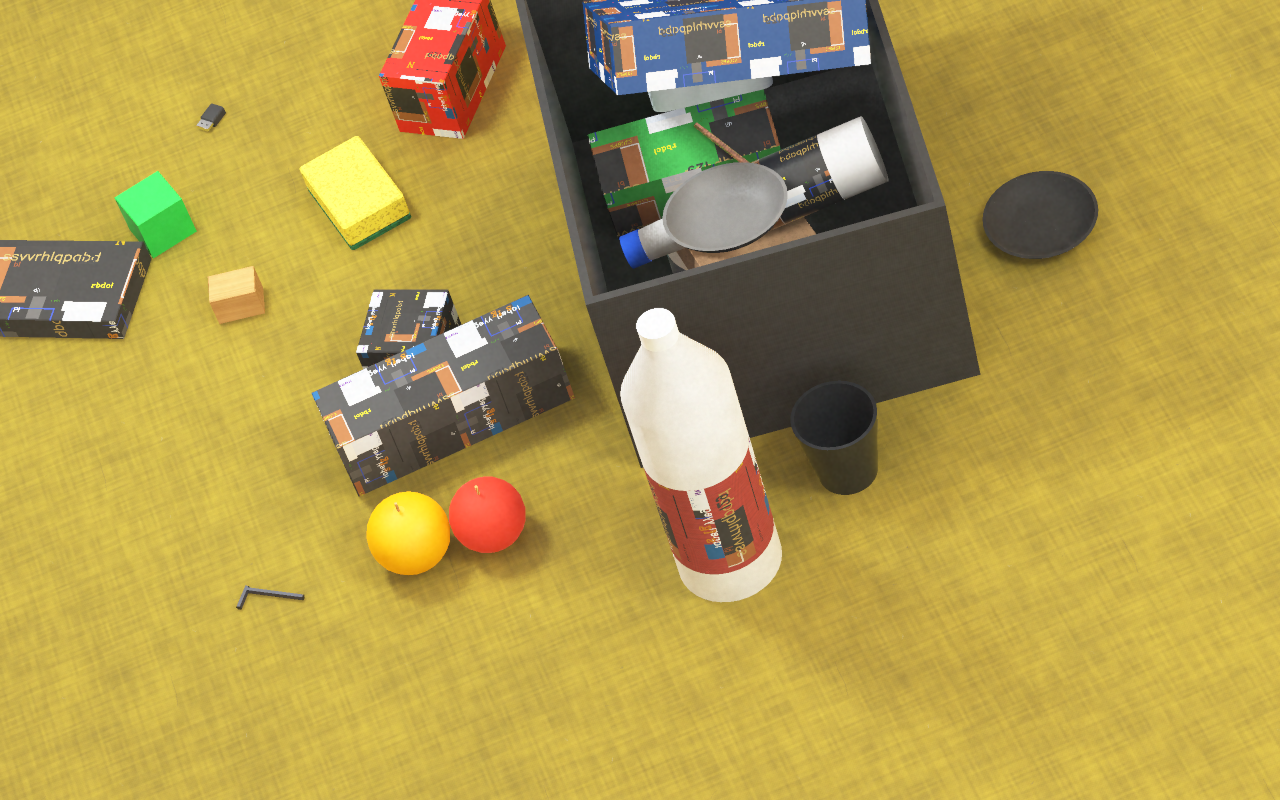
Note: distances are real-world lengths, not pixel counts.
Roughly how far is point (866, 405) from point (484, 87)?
0.604m

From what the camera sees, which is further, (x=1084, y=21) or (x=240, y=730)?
(x=1084, y=21)

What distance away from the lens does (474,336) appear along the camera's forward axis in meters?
3.022

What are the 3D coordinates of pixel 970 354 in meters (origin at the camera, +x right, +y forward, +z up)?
(0.279, 2.951, 0.038)

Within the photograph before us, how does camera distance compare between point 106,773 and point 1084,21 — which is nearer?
point 106,773

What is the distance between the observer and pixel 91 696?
9.696ft

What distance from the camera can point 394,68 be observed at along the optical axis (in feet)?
10.618

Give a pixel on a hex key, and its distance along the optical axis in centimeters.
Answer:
[266, 593], 298.0 centimeters

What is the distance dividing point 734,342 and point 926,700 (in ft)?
1.114

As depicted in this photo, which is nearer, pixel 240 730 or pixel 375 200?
pixel 240 730

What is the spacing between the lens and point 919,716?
9.100 ft

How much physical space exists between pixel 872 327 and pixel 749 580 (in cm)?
23.5

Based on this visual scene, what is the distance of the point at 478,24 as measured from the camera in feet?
10.727

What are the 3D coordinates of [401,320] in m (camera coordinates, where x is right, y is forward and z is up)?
(-0.210, 3.076, 0.070)

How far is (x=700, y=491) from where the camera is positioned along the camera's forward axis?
108.79 inches

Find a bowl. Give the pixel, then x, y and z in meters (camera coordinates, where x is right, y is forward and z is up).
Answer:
(1040, 214), at (0.351, 3.065, 0.163)

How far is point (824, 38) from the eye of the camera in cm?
291.3

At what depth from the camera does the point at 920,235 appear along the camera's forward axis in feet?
9.276

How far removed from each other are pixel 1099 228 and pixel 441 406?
594 mm
